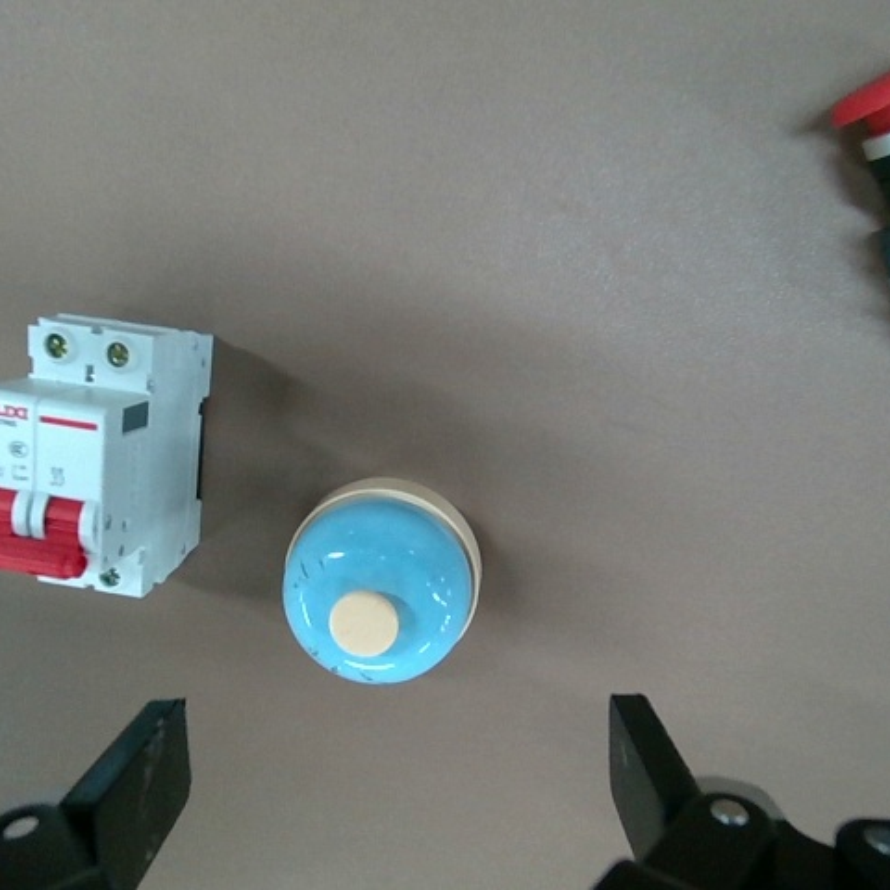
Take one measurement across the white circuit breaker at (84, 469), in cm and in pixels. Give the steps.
Actual size ≈ 7.1 cm
Edges: (74, 585), (97, 319)
Apparent size = √((97 - 74)² + (585 - 319)²) = 267 px
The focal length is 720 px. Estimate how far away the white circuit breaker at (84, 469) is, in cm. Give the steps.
Distance = focal length · actual size / apparent size = 720 · 7.1 / 267 = 19.1 cm
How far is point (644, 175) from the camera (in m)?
0.211
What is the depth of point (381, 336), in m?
0.227
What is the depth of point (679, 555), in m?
0.233
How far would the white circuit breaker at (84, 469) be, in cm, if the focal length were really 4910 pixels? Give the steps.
Distance = focal length · actual size / apparent size = 4910 · 7.1 / 267 = 130.6 cm
